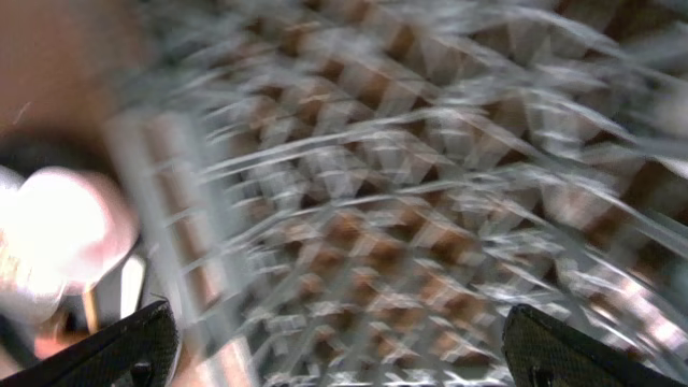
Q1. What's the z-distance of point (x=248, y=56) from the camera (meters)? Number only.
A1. 0.293

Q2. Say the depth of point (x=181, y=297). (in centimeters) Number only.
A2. 25.5

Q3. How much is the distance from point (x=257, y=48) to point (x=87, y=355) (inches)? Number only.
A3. 10.7

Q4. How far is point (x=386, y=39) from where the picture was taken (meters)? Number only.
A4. 0.259

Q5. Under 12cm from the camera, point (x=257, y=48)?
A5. nope

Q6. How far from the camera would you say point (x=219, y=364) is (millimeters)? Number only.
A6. 272

